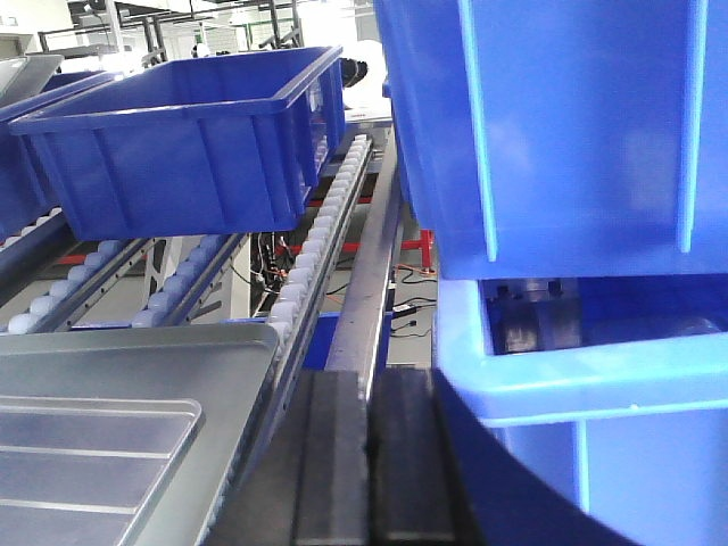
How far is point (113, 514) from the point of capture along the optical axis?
13.31 inches

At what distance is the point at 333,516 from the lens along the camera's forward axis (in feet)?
0.240

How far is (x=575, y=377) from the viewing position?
0.193 meters

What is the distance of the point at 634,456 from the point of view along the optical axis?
0.221m

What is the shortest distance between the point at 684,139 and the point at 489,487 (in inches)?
7.09

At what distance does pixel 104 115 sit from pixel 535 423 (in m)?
0.611

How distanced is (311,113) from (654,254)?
607 mm

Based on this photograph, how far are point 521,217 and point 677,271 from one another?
66 mm

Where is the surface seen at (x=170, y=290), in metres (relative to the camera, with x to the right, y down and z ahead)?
(-0.227, 0.040, 0.656)

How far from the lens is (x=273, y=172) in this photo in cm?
67.1

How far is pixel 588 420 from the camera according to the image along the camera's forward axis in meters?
0.203

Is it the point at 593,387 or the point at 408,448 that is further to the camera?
the point at 593,387

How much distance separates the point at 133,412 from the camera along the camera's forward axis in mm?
423

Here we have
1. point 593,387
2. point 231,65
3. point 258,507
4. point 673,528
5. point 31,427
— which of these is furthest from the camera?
point 231,65

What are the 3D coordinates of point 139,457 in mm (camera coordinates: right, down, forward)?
(-151, 135, 379)

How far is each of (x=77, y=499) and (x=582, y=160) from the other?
13.87 inches

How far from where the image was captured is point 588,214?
0.237 meters

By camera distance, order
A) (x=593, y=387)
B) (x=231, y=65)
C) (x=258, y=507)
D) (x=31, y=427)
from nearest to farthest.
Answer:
(x=258, y=507) < (x=593, y=387) < (x=31, y=427) < (x=231, y=65)

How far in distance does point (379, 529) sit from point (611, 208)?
0.646 ft

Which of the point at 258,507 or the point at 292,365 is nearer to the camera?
the point at 258,507

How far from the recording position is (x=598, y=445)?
0.708 ft

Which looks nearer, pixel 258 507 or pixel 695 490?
pixel 258 507

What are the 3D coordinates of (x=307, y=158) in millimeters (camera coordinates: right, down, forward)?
(-77, -132, 754)
